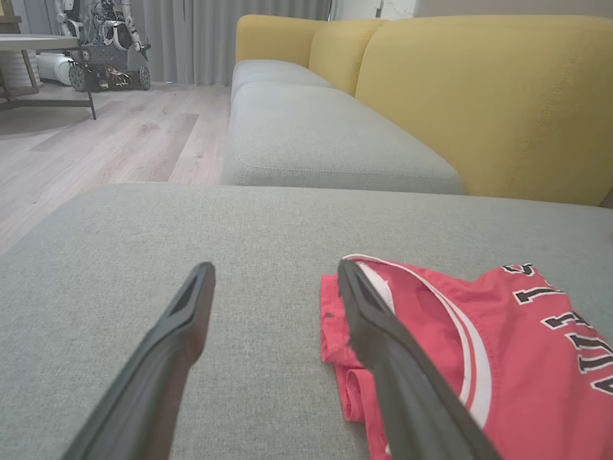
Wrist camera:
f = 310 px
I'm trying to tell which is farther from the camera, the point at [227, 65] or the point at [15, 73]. point at [227, 65]
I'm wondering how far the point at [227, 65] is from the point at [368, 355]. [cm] 390.5
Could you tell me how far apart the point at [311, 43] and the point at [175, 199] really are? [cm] 266.0
